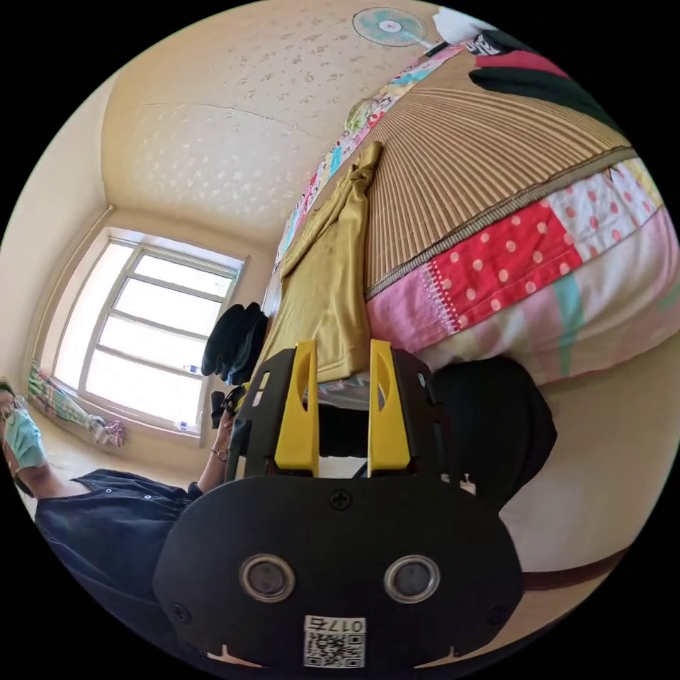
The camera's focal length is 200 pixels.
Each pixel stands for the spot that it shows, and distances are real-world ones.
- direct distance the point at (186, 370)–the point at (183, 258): 147 centimeters
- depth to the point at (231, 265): 226 centimeters
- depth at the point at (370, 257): 31 centimeters
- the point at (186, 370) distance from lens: 177 centimeters
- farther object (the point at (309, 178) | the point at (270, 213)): the point at (270, 213)
